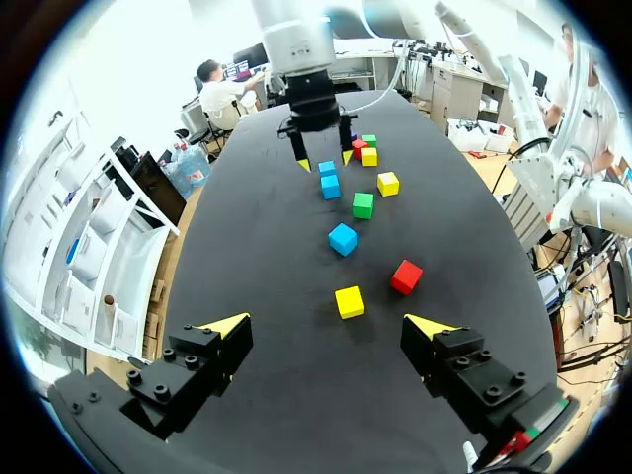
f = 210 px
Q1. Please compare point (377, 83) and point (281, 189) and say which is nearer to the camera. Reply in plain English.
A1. Point (281, 189), I think.

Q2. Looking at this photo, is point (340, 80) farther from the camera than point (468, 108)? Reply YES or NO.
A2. YES.

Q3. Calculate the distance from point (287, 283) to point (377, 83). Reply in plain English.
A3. Estimated: 3011 millimetres.

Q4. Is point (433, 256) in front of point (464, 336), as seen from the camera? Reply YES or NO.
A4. NO.

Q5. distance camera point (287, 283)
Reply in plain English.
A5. Somewhere near 300 millimetres.

